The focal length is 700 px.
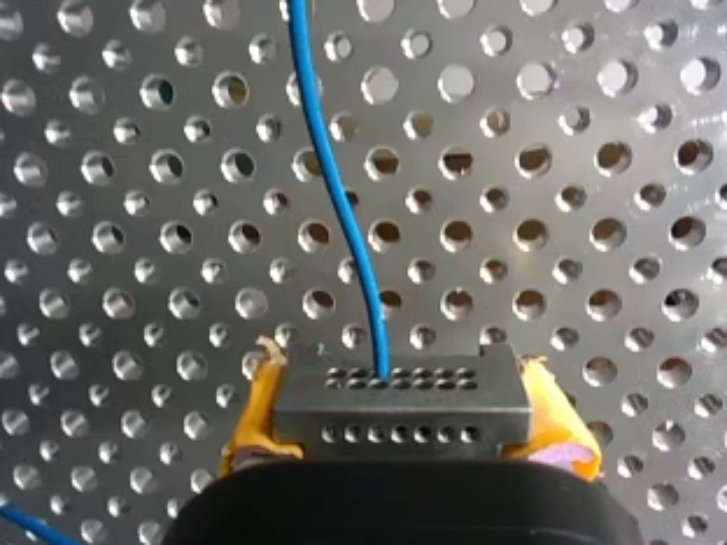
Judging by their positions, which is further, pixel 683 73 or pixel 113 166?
pixel 113 166

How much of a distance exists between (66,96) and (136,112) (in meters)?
0.02

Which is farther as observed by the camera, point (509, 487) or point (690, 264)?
point (690, 264)

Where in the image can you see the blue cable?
(336, 192)

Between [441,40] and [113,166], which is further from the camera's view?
[113,166]

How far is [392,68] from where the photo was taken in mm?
184

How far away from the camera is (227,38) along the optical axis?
18.8 cm

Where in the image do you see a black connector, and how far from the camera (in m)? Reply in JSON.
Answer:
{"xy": [401, 411], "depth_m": 0.110}

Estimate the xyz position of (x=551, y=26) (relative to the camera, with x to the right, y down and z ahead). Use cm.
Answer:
(4.7, -6.1, 17.6)

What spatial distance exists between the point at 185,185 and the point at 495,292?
0.09m

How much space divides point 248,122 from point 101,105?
1.61 inches

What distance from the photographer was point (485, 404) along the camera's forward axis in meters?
0.11

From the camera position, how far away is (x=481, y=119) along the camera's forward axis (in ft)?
0.60

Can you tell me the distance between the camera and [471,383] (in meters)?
0.12

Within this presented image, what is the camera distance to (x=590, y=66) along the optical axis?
0.18m

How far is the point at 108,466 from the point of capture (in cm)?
22.7

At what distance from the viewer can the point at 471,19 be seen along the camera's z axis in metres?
0.18

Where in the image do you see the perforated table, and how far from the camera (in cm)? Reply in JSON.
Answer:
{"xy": [683, 227], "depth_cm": 18.8}

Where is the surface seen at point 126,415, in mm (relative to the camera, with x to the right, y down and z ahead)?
(-74, 45, 222)

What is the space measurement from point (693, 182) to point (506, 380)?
0.10 metres
